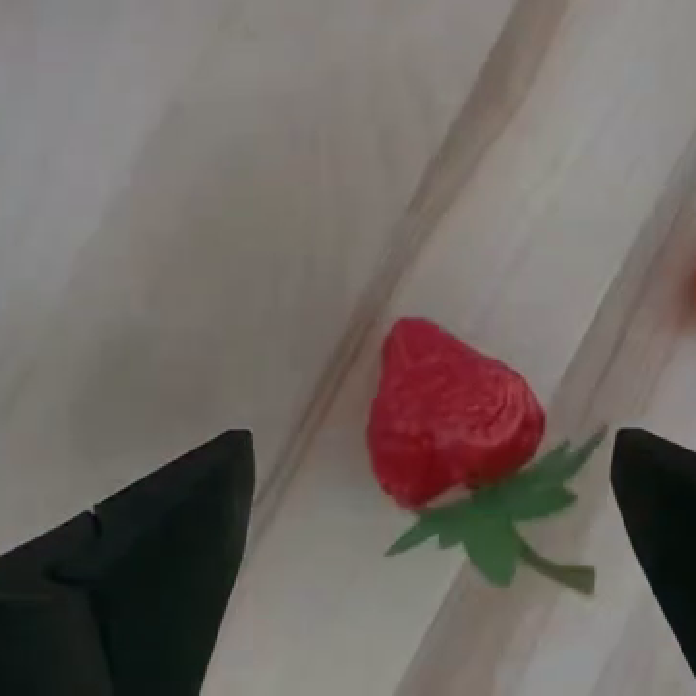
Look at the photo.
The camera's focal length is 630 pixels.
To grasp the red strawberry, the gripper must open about 3 centimetres.
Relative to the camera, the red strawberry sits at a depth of 10 centimetres.
